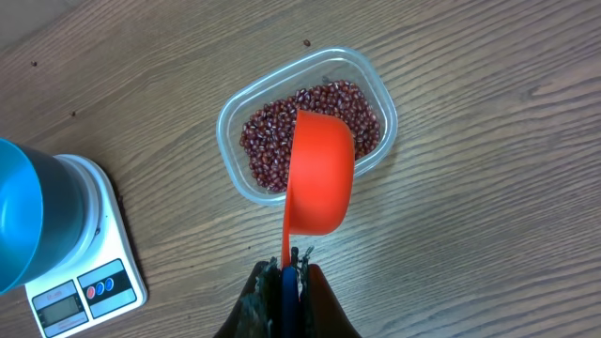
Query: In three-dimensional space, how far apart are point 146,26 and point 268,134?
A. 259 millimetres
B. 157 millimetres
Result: A
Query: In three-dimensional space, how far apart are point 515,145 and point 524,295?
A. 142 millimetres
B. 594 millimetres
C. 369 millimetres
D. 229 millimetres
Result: A
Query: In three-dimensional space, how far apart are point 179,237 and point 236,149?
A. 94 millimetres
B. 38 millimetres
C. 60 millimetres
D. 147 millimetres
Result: D
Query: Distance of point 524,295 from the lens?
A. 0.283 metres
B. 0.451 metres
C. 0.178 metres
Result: A
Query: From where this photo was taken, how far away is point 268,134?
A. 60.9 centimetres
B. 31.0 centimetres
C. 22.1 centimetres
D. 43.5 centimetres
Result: B
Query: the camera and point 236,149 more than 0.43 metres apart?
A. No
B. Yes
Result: A
